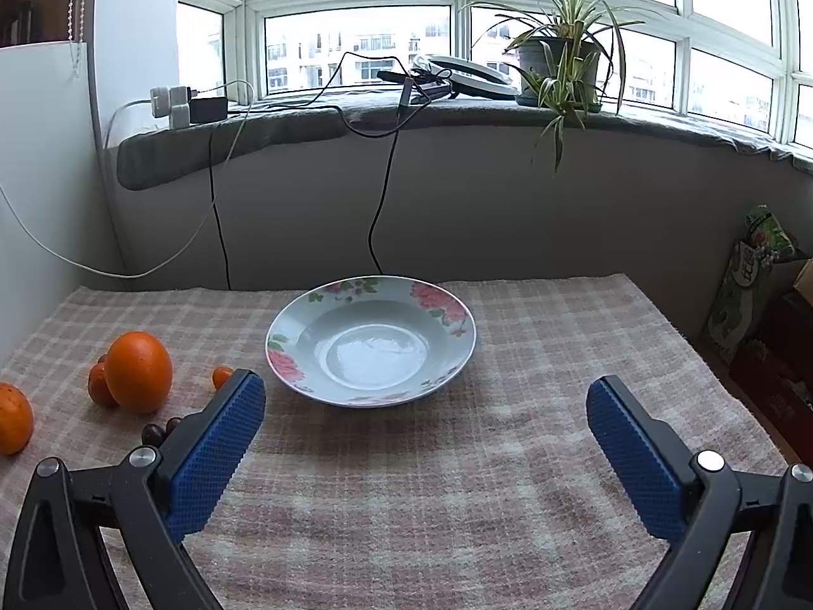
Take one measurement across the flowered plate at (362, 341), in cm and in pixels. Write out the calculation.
Actual span: about 17.6 cm
Edges: (266, 342), (475, 342)
Span in the image = 475 - 266 = 209 px
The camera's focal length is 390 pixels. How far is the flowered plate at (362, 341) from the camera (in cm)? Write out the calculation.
Distance = focal length * actual span / span in the image = 390 * 17.6 / 209 = 32.8 cm
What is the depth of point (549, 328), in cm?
37.4
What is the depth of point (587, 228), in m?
0.58
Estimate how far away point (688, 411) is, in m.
0.25
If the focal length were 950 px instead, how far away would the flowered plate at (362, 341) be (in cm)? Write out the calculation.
Distance = focal length * actual span / span in the image = 950 * 17.6 / 209 = 80.0 cm
